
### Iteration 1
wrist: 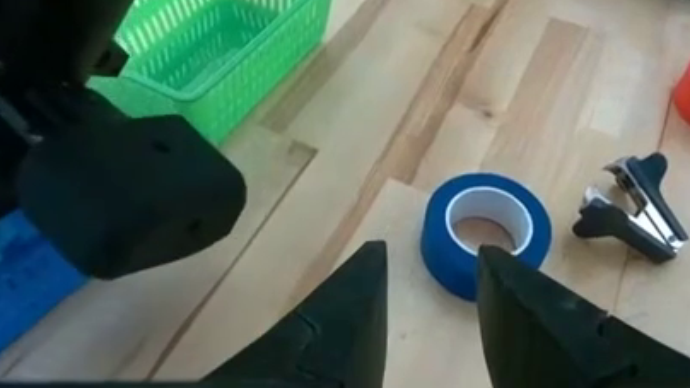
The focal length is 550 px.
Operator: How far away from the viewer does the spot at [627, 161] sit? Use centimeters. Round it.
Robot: 28 centimetres
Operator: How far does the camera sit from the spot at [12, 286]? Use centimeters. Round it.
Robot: 23 centimetres
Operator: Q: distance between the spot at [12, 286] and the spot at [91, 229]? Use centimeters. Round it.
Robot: 11 centimetres
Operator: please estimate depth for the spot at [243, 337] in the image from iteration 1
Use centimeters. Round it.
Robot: 26 centimetres

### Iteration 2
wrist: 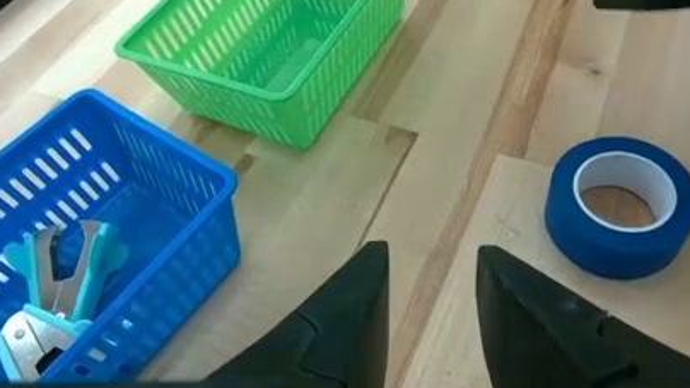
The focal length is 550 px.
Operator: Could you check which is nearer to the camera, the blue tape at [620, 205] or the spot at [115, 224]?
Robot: The blue tape at [620, 205]

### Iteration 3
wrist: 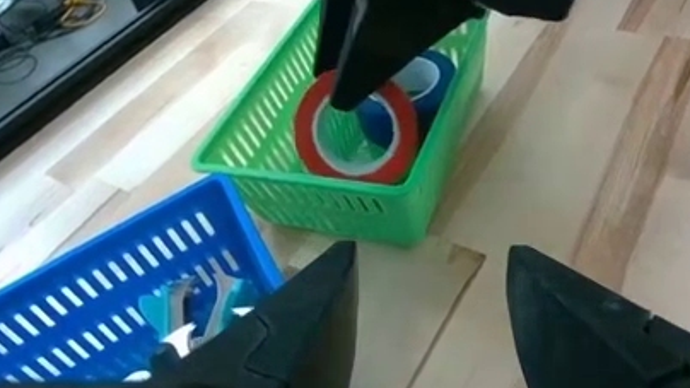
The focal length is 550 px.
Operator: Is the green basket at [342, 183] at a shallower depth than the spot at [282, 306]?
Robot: No
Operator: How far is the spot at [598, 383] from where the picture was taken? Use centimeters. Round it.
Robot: 7 centimetres
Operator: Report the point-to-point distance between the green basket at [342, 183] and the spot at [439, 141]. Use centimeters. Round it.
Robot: 5 centimetres
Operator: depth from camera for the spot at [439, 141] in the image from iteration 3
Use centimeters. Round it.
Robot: 25 centimetres
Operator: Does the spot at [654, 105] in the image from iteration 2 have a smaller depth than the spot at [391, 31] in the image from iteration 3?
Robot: No

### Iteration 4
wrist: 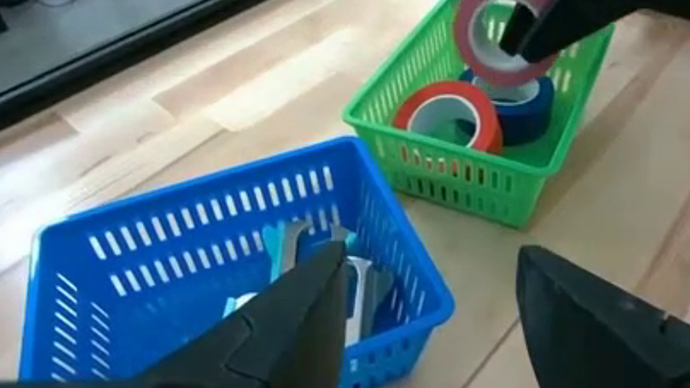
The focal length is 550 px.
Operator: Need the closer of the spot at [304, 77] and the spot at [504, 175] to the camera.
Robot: The spot at [504, 175]
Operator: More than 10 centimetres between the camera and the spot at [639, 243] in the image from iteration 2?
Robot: Yes

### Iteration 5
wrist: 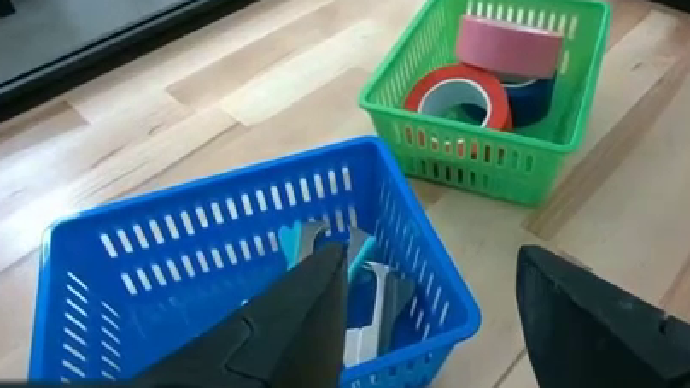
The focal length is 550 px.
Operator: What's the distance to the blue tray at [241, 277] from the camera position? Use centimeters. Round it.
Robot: 28 centimetres
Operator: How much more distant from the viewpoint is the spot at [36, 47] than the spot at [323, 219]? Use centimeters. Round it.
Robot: 189 centimetres
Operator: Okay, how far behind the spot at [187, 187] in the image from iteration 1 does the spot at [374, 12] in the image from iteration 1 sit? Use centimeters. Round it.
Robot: 24 centimetres

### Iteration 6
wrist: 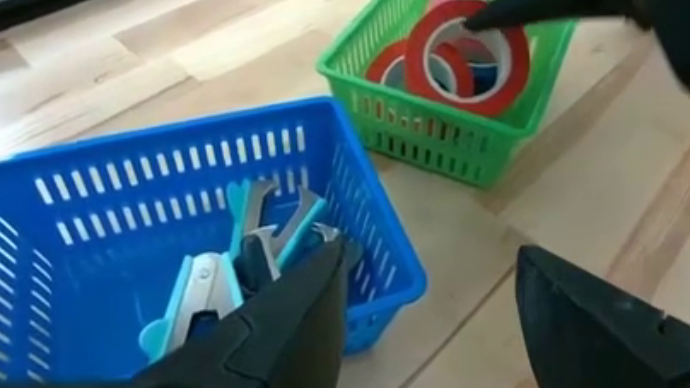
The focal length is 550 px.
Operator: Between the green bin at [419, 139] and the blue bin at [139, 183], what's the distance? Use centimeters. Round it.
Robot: 14 centimetres
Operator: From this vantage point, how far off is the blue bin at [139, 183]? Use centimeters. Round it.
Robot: 26 centimetres
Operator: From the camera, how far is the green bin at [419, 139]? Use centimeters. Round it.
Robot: 29 centimetres
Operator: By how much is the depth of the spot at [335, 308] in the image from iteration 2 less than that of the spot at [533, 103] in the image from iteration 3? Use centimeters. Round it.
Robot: 23 centimetres
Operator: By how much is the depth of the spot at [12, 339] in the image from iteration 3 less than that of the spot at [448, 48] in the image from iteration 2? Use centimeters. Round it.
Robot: 9 centimetres
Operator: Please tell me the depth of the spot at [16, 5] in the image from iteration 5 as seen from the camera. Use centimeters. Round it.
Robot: 244 centimetres
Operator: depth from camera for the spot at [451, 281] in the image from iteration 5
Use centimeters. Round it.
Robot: 20 centimetres
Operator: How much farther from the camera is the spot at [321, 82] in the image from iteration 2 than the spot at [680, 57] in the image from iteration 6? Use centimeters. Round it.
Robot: 11 centimetres
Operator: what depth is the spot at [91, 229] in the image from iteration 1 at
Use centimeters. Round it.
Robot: 15 centimetres
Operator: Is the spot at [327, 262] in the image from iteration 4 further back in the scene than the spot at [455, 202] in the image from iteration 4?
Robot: No
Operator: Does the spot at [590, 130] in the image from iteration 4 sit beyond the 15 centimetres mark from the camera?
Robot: Yes
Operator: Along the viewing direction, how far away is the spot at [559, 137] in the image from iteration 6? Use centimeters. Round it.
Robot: 33 centimetres
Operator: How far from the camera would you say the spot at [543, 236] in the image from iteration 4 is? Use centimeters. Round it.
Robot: 29 centimetres
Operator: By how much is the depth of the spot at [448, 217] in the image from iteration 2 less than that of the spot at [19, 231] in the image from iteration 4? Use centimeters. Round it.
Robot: 7 centimetres
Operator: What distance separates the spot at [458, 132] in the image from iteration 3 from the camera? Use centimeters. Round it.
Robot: 29 centimetres
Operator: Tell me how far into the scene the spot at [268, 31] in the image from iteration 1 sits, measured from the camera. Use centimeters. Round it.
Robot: 30 centimetres
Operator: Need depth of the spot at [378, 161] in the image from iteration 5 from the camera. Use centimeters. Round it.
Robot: 26 centimetres
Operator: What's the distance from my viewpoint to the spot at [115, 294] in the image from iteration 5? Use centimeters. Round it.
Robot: 27 centimetres
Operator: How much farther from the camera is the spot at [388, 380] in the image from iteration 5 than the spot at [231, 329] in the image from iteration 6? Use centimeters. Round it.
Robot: 14 centimetres
